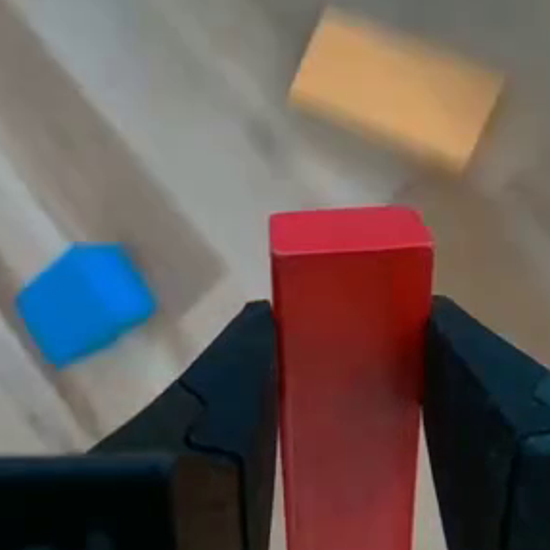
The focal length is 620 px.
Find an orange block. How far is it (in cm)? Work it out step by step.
Position in the image: (397, 87)
Edges: (304, 50), (485, 129)
Apparent size = sqrt((485 - 304)^2 + (129 - 50)^2) = 197 px
Actual size ≈ 6.2 cm
Depth = focal length * actual size / apparent size = 620 * 6.2 / 197 = 19.5 cm
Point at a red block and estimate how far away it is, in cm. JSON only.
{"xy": [351, 351], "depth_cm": 9.7}
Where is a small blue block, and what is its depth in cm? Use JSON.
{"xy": [81, 299], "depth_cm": 20.9}
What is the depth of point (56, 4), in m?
0.246
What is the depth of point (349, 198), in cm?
21.4
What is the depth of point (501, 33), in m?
0.200
